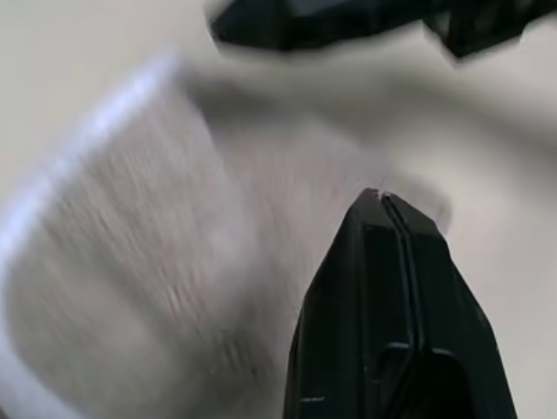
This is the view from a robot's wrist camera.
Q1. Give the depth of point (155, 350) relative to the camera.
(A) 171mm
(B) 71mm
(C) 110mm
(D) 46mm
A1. A

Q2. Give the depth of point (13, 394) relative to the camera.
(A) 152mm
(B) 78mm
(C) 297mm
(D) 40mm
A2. A

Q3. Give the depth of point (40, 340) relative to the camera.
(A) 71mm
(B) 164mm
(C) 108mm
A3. B

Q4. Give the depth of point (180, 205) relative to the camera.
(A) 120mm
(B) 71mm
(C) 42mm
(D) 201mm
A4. D

